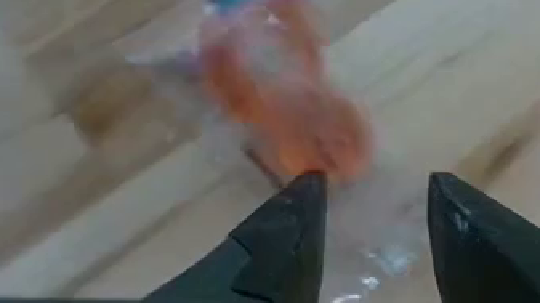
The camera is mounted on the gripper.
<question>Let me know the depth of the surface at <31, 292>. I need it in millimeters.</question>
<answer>107 millimeters.</answer>
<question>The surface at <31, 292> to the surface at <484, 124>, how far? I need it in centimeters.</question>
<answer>10.5 centimeters.</answer>
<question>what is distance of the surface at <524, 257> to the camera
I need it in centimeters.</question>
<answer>6.7 centimeters.</answer>
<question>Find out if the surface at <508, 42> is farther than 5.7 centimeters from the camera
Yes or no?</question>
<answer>Yes.</answer>
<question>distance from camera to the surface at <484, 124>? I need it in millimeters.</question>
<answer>124 millimeters.</answer>
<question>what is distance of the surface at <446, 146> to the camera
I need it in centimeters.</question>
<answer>12.3 centimeters.</answer>
